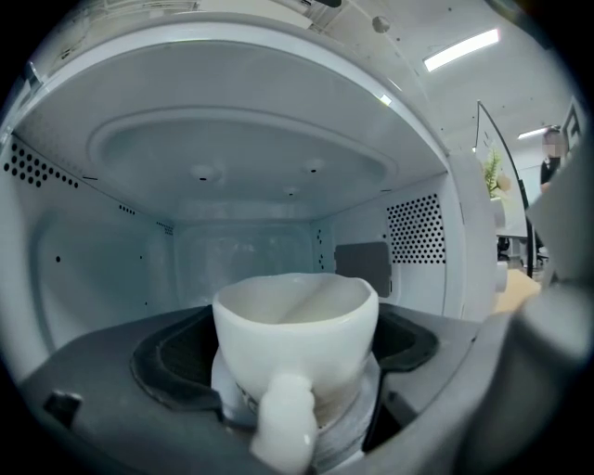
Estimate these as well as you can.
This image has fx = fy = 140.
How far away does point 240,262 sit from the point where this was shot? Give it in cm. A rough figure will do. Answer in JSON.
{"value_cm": 26}
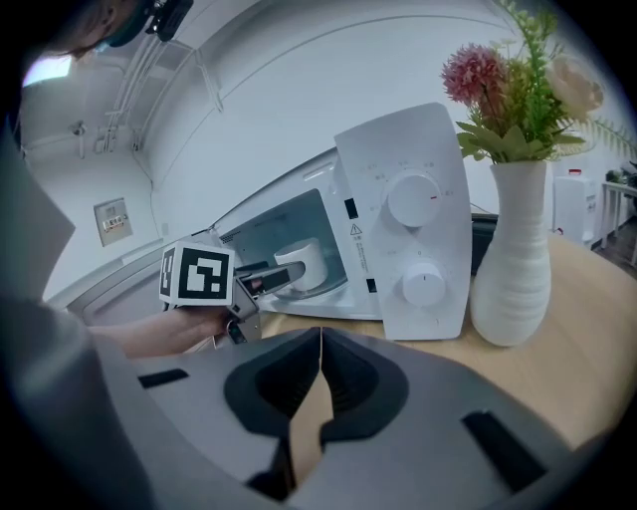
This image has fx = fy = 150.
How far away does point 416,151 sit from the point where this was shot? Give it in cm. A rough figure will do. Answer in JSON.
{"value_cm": 9}
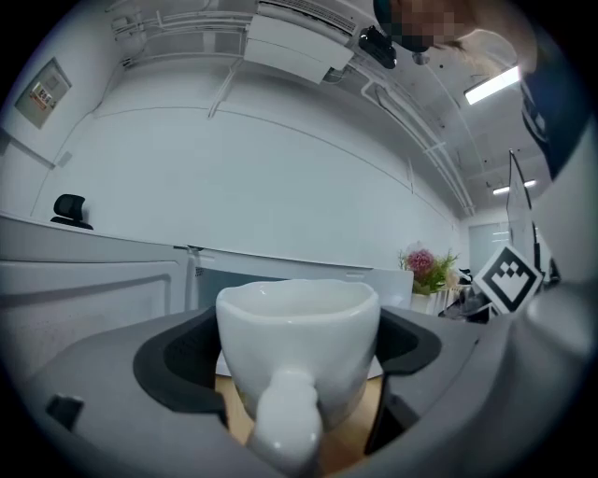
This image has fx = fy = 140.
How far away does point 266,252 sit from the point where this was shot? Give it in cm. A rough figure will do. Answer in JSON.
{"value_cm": 97}
